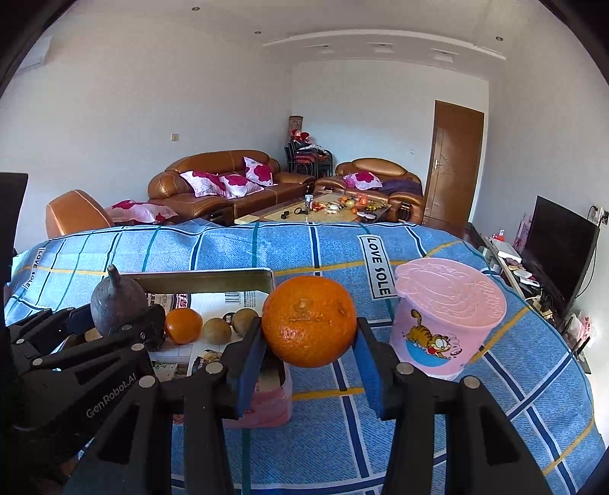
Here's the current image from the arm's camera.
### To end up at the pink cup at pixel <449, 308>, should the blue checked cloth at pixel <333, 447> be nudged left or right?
right

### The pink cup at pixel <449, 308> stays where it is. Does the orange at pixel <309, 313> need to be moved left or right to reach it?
right

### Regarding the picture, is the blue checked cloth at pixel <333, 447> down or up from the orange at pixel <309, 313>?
down

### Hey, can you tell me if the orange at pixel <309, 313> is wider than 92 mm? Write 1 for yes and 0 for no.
0

